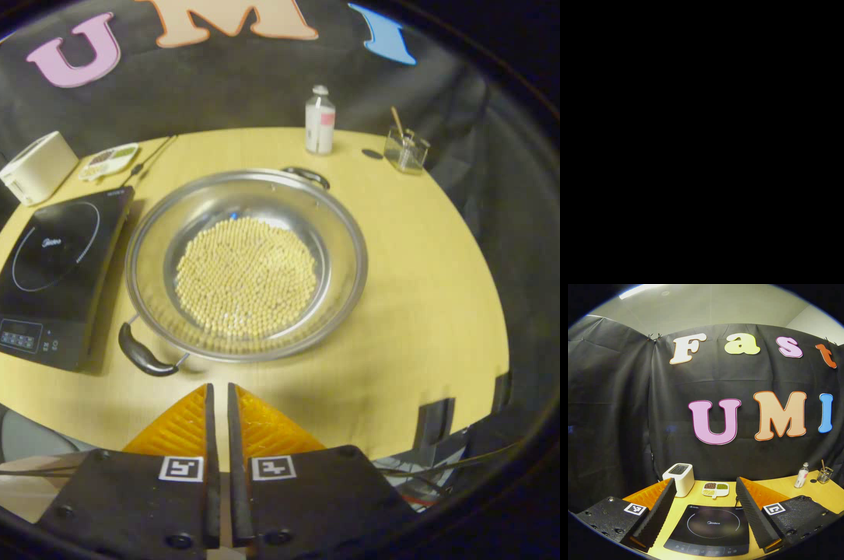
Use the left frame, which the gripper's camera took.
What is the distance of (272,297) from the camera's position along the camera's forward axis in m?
0.303

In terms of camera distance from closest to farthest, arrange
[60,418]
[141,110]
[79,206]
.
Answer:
[60,418]
[79,206]
[141,110]

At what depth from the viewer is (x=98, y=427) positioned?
0.196 metres

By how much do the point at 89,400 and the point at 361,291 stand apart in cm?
35.5

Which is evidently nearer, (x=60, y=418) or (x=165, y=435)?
(x=165, y=435)

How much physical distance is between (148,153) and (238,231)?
42.4 cm

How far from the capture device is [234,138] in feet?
1.738

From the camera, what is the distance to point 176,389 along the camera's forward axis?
241mm

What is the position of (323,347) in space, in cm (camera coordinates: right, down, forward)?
(5.4, 8.7, 28.1)

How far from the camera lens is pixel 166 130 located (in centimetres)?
52.1

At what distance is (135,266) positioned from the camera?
24.8 cm

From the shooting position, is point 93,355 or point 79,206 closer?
point 93,355

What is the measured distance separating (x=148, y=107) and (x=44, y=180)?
353 mm

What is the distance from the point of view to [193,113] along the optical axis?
0.487 meters

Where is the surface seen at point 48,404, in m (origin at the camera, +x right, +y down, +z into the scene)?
(-0.312, 0.208, 0.193)

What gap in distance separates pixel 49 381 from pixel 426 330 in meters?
0.542

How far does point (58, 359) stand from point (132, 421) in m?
0.124

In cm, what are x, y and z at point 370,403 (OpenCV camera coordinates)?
(11.5, 15.8, 24.7)

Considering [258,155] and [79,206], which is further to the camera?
[258,155]

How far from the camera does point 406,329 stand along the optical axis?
0.298 meters

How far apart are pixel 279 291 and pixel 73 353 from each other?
264 mm

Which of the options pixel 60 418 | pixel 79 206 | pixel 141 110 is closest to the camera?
pixel 60 418

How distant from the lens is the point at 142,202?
40.1 cm
